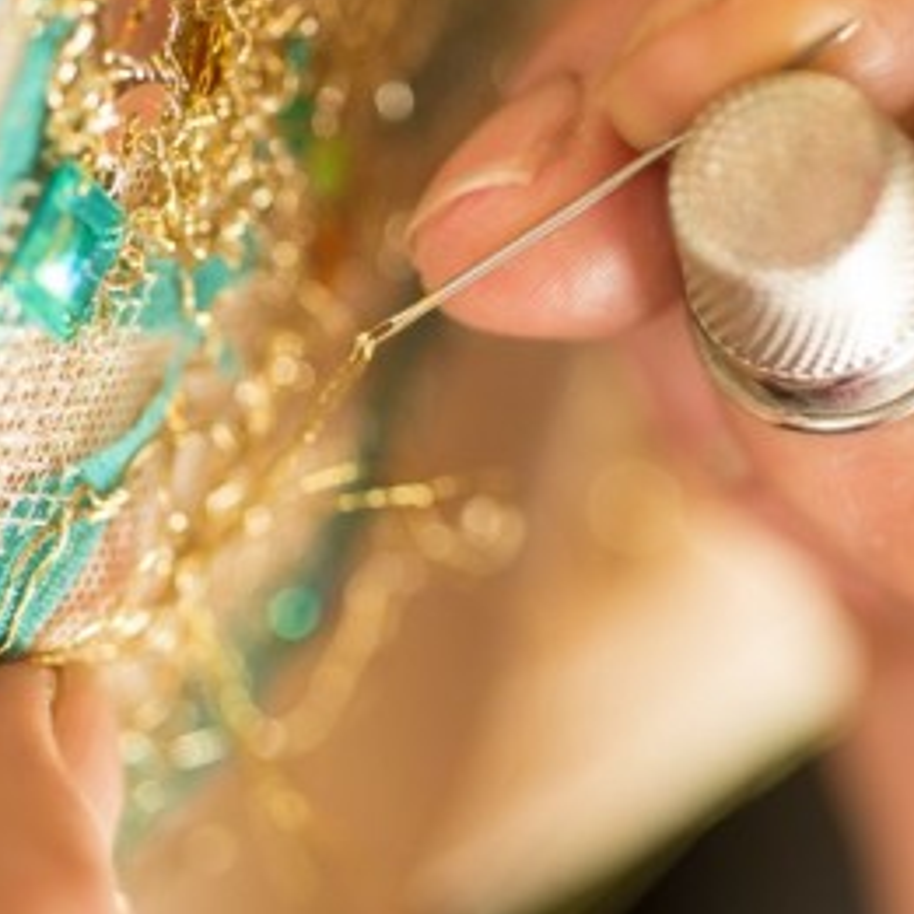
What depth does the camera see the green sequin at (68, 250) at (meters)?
0.150m.
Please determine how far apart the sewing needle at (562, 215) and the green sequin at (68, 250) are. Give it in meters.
0.027m.
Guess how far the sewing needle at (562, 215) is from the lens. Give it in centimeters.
15.8cm.
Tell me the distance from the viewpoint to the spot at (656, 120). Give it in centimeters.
15.6cm.
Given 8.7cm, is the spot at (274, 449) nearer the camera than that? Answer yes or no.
No.
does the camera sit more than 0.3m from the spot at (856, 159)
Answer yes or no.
No.
